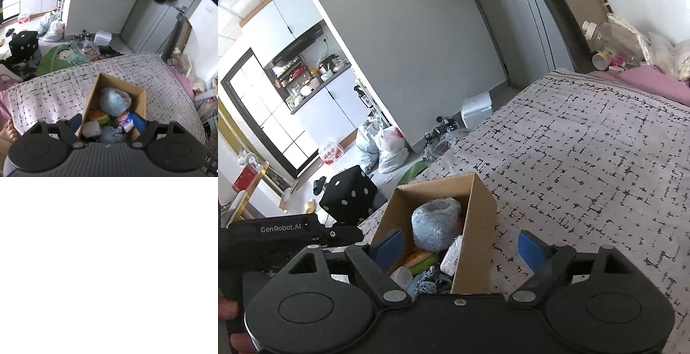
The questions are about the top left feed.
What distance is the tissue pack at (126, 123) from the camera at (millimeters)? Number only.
257

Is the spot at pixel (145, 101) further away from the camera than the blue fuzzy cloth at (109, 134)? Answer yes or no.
Yes

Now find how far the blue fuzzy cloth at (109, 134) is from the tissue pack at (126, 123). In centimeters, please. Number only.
5.6

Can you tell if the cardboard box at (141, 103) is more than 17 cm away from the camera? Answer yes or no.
Yes

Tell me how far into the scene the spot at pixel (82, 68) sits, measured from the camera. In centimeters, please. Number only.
37.7

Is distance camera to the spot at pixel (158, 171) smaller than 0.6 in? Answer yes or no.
No

